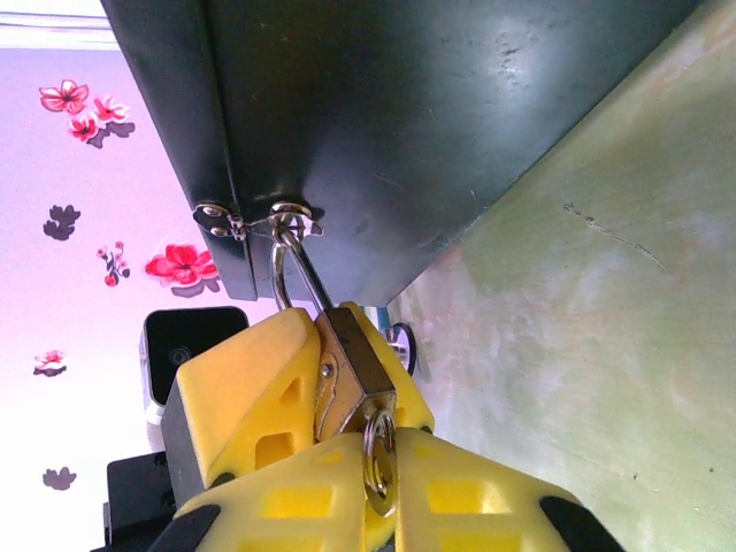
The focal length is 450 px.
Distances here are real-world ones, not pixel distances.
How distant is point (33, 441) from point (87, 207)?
1.131ft

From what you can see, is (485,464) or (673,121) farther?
(673,121)

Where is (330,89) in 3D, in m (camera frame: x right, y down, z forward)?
(-0.008, -0.038, 0.090)

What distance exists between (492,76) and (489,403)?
0.509 ft

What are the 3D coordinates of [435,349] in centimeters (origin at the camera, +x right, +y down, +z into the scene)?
(3.9, 4.4, 27.0)

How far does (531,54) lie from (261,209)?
3.31 inches

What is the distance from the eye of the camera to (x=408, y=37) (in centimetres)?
7.9

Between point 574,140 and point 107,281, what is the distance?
709 millimetres

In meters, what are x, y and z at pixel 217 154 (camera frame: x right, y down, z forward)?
(-0.037, -0.029, 0.107)

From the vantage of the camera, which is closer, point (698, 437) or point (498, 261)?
point (698, 437)

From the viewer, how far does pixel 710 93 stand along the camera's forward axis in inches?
3.72

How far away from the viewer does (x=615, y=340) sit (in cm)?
12.7

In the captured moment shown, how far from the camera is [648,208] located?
11.2 centimetres

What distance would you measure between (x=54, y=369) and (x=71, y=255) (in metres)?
0.168

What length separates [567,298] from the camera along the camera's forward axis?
0.146 metres

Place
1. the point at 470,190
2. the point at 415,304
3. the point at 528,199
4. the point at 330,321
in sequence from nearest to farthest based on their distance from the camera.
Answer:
the point at 330,321 → the point at 470,190 → the point at 528,199 → the point at 415,304

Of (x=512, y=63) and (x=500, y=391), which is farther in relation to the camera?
(x=500, y=391)

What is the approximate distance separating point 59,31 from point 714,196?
2.917ft

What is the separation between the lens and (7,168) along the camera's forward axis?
663 mm

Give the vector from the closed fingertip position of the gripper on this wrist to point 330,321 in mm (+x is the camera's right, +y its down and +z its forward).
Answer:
(-11, -27, 6)

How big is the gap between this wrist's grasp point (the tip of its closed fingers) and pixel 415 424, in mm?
23

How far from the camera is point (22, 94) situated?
680mm

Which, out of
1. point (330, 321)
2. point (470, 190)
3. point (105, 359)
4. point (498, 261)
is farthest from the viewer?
point (105, 359)

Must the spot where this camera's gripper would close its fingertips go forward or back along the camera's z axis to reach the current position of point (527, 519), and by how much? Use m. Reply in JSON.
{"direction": "back", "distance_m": 0.034}

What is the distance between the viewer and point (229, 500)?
6.5cm

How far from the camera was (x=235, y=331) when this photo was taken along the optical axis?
0.647 feet

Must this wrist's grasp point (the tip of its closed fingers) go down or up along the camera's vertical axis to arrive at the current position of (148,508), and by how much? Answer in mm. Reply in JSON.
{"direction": "down", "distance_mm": 34}
